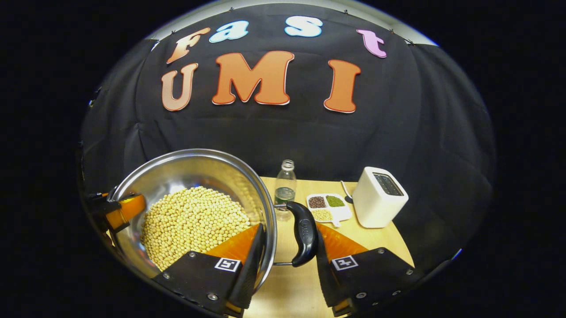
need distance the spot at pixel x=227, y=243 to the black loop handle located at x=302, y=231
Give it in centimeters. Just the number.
6

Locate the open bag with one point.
open bag not found

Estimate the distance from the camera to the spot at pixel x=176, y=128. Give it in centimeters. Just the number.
59

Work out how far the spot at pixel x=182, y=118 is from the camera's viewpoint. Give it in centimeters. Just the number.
57

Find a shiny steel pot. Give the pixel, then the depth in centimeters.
x=194, y=199, 19 centimetres

